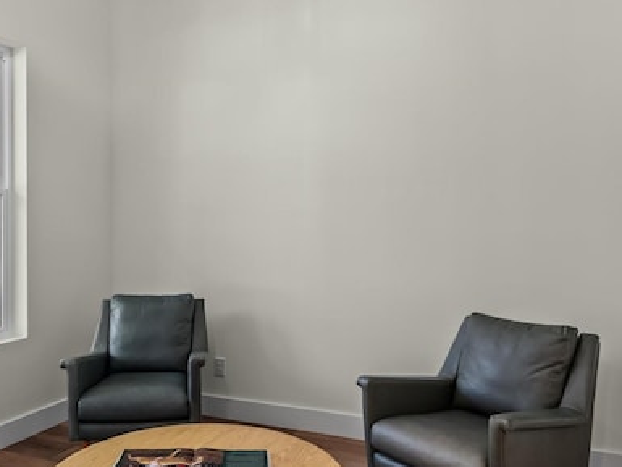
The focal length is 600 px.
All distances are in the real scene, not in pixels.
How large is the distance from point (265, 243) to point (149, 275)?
0.93m

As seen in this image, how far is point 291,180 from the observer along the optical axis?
12.5 ft

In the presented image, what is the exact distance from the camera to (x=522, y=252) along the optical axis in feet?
11.0

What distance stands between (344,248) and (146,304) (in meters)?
1.27

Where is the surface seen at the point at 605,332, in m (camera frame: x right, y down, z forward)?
(1.49, 0.50, 3.22)

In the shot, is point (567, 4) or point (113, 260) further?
point (113, 260)

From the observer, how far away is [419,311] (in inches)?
140

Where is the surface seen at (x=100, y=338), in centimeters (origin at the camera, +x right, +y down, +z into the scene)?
(-126, 63, 355)

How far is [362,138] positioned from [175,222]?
1.43 m

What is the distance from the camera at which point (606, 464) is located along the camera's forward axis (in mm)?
3216

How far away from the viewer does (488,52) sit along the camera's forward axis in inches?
133

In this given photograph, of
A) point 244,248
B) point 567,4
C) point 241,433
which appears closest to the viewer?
point 241,433

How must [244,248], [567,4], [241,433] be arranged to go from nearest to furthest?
[241,433] < [567,4] < [244,248]

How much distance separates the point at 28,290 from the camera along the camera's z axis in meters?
3.60

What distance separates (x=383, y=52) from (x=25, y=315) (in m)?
2.70

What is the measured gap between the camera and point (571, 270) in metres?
3.26

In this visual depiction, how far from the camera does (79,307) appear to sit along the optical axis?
4.03 meters

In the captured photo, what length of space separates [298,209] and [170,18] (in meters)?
1.64

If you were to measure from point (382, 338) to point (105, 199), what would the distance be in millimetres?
2170

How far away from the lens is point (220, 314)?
158 inches

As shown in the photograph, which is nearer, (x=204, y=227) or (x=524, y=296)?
(x=524, y=296)

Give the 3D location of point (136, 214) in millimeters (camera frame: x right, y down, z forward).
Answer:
(-1249, -139, 4210)

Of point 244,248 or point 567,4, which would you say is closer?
point 567,4
